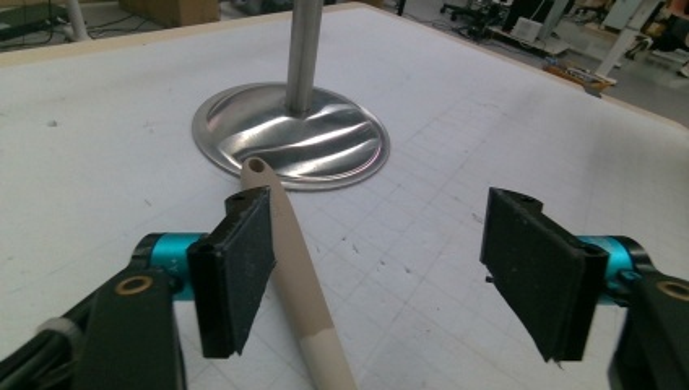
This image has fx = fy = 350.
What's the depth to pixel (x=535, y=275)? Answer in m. ~0.079 m.
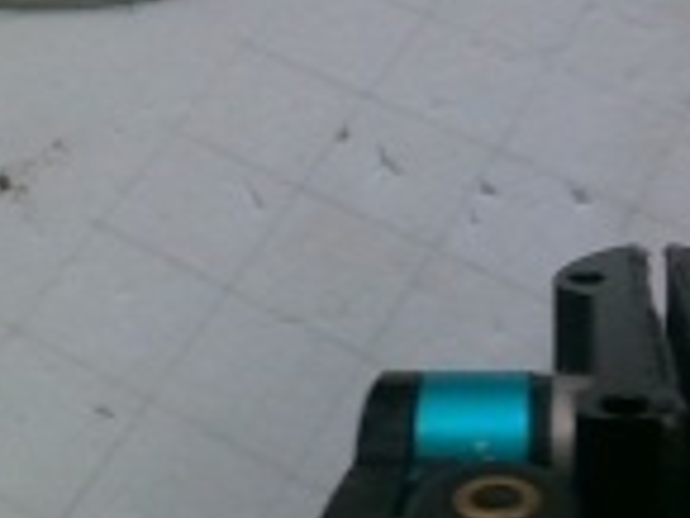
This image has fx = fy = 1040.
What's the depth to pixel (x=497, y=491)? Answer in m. ~0.070 m.
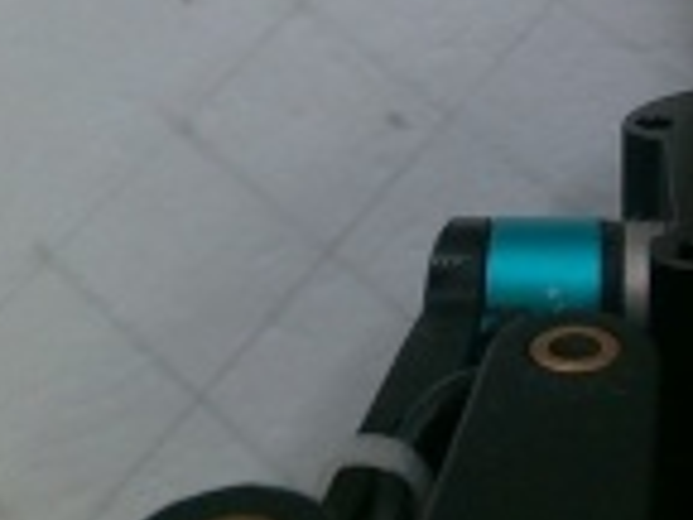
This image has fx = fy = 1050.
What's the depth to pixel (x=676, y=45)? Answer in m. ~0.115 m.
